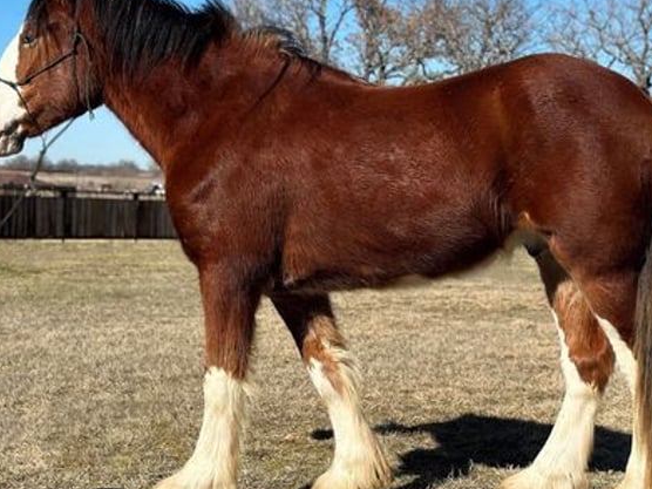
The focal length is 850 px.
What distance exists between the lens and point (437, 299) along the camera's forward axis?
1433 cm

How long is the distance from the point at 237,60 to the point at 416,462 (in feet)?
8.66

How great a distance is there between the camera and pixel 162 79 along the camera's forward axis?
4525 millimetres

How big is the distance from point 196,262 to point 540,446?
2.74 meters

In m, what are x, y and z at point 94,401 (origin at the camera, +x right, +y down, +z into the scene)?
(-1.81, 1.23, 6.72)

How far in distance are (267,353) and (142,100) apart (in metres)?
4.79

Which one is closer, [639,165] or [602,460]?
[639,165]

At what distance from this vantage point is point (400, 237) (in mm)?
4058

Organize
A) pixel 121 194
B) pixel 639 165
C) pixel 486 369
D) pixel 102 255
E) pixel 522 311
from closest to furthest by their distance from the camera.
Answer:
pixel 639 165 → pixel 486 369 → pixel 522 311 → pixel 102 255 → pixel 121 194

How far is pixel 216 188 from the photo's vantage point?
13.7 feet

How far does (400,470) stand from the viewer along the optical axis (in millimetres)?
5052

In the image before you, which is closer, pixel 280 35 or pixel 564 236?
pixel 564 236

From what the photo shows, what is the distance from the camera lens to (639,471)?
12.8 feet

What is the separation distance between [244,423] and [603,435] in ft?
9.21

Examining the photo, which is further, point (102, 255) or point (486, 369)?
point (102, 255)

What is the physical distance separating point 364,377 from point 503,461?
2.63 metres

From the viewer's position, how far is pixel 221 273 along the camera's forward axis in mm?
4149

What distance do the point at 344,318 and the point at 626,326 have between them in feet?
26.9

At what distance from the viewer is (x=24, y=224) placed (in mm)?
28414

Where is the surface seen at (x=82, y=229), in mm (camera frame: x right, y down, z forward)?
(-8608, -537, 30524)

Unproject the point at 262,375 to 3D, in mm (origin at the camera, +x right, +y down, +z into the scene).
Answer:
(-581, 1198, 7756)

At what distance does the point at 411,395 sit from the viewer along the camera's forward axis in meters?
7.04

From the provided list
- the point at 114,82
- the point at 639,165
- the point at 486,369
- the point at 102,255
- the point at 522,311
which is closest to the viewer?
the point at 639,165
